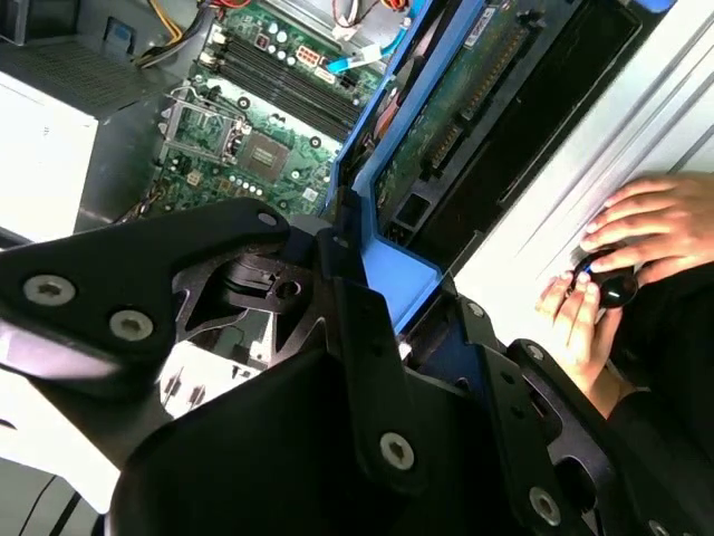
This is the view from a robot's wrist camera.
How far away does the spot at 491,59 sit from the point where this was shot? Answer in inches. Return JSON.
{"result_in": 4.7}
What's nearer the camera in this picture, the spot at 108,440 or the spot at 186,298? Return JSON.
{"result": "spot at 108,440"}
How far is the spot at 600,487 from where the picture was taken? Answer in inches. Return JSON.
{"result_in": 3.6}
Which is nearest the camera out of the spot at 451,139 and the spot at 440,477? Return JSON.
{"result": "spot at 440,477"}
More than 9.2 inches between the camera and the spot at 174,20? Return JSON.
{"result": true}
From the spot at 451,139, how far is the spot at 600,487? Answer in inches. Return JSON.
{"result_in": 3.7}
